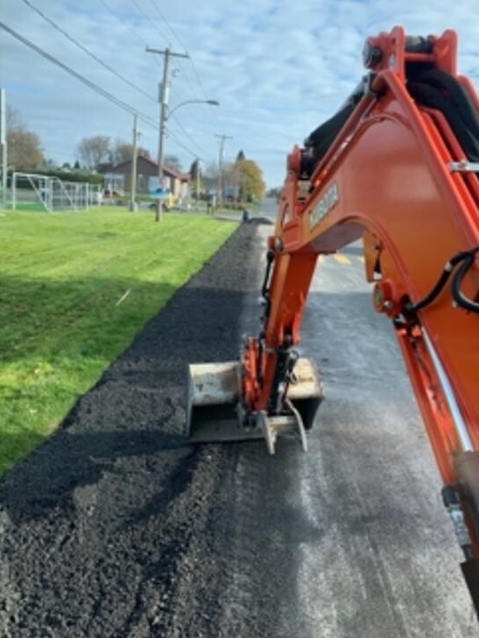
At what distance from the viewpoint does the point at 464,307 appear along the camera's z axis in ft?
5.34

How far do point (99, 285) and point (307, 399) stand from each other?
7510 millimetres

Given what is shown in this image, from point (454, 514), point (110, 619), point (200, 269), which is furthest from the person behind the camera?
point (200, 269)

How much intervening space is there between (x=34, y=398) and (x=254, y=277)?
364 inches

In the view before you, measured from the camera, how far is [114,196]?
2807 inches

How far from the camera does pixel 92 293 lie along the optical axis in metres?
10.9

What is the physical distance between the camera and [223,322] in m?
9.39

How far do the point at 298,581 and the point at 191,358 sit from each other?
4.22m

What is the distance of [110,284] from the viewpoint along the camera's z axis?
12.0 meters

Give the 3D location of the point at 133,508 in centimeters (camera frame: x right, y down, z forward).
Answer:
(-64, 114, 391)

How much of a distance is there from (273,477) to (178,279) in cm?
929

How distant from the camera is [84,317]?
29.7 feet

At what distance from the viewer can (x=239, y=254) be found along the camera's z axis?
1985cm

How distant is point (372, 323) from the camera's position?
9.88 metres

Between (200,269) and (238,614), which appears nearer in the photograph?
(238,614)

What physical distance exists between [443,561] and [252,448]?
170 centimetres

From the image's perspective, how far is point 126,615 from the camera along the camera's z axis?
2.97m

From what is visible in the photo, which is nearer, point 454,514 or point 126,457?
point 454,514

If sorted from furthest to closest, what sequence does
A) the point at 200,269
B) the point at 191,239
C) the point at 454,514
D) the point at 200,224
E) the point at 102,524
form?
the point at 200,224
the point at 191,239
the point at 200,269
the point at 102,524
the point at 454,514

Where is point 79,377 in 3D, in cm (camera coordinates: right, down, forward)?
(-157, 58, 638)

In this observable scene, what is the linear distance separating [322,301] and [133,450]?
24.0ft

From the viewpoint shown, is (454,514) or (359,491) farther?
(359,491)

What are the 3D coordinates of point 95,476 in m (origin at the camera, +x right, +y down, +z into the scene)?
(-0.95, 1.04, 4.28)
